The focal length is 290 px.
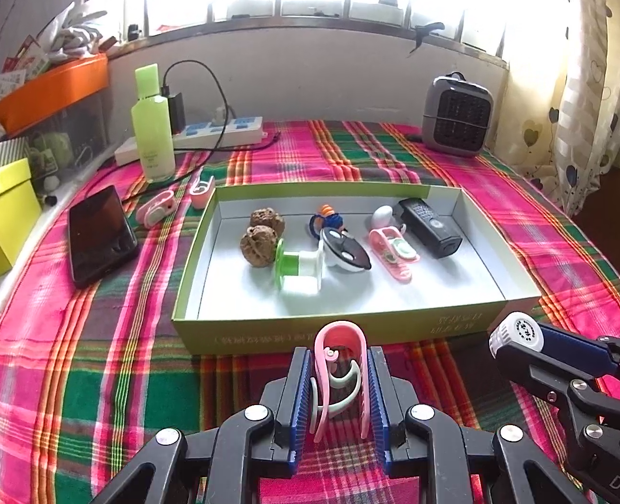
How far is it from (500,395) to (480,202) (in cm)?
25.6

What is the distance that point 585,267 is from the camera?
9.31 inches

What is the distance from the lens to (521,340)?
11.3 cm

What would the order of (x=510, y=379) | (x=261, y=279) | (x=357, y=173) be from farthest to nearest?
(x=357, y=173)
(x=261, y=279)
(x=510, y=379)

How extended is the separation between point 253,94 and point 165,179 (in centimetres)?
31.7

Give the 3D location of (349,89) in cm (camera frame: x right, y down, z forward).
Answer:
(7.9, -35.9, 57.1)

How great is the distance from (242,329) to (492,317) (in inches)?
6.33

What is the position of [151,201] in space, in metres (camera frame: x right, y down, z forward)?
(-0.167, -0.056, 0.275)

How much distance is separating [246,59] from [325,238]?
1.662 feet

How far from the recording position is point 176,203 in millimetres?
295

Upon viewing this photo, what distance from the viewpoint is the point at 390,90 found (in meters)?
0.578

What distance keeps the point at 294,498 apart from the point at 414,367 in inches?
4.14

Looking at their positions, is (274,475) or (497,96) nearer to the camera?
(274,475)

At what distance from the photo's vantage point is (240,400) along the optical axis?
5.82 inches

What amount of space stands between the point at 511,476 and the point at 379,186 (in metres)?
0.251

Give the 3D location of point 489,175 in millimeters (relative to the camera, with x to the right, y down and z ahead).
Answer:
(286, -132, 402)

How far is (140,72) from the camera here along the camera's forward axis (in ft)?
0.850

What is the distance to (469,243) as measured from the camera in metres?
0.255

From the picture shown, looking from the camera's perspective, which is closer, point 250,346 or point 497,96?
point 250,346

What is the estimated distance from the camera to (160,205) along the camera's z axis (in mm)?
272

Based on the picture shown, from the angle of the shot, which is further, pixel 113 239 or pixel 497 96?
pixel 497 96

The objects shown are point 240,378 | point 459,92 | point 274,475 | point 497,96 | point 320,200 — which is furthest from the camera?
point 497,96

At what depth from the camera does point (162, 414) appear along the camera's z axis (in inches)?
5.39
